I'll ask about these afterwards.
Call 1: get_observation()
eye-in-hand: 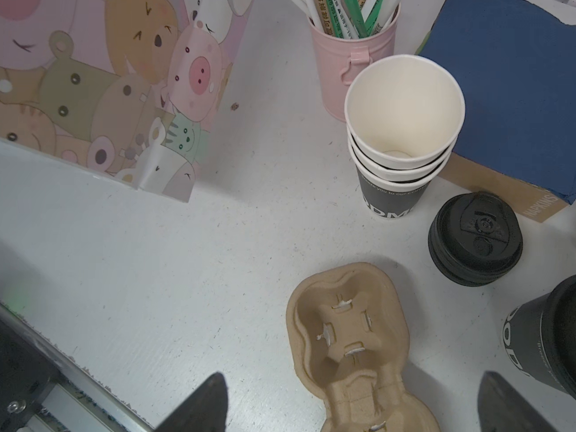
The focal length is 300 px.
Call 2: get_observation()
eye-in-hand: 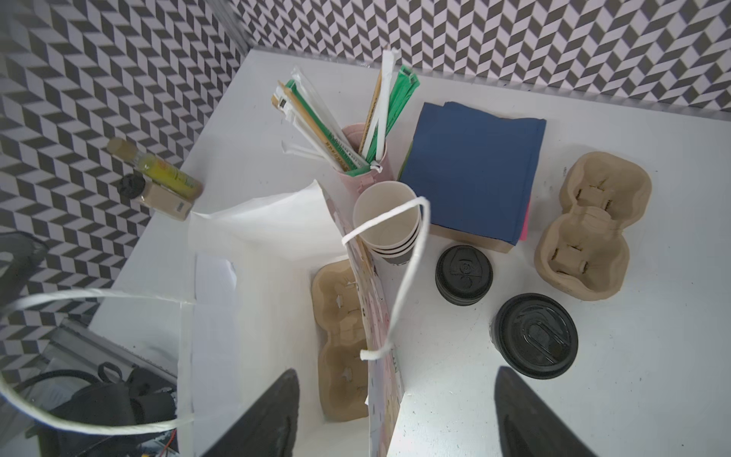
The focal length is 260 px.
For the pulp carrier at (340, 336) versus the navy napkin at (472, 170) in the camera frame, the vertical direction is down.
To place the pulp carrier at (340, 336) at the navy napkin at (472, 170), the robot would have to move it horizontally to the right in the image.
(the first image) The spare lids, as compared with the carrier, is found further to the right in the image.
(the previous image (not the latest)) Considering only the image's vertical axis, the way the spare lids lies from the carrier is up.
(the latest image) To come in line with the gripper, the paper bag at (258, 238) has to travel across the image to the right.
